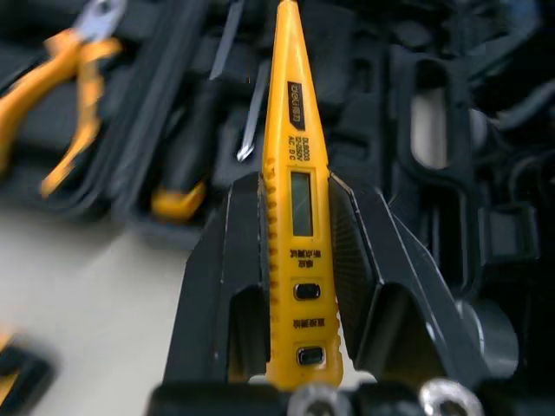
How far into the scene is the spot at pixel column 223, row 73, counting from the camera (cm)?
21.5 cm

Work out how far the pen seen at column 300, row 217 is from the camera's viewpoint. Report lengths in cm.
8.3 cm

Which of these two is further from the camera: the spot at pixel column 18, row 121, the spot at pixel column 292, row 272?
the spot at pixel column 18, row 121

